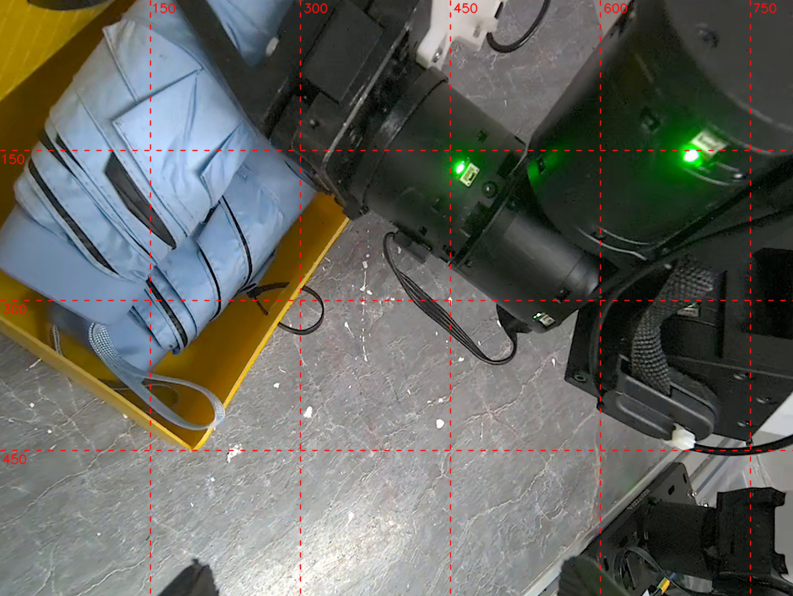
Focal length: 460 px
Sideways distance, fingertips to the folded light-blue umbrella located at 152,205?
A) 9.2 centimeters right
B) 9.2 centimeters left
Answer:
B) 9.2 centimeters left
